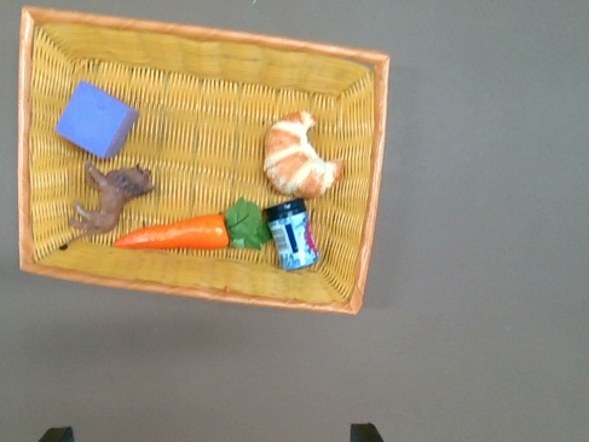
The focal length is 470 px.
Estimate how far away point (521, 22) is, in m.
0.54
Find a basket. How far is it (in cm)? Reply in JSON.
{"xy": [207, 89], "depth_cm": 55.1}
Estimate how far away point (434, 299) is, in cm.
58.5
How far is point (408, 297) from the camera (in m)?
0.58
